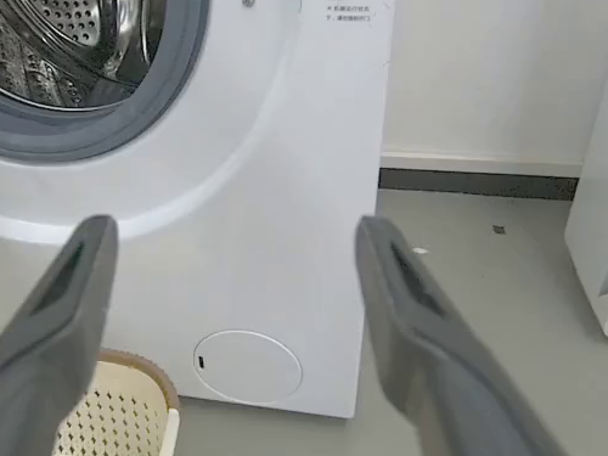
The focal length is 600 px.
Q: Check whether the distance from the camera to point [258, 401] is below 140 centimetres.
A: Yes
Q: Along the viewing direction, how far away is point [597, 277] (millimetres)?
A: Somewhere near 792 millimetres.
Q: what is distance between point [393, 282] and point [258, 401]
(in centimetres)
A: My estimate is 58 centimetres.
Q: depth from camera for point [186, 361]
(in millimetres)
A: About 621 millimetres.
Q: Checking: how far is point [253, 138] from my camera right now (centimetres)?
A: Around 47 centimetres.
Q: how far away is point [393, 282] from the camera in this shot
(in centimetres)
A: I'd estimate 10 centimetres.
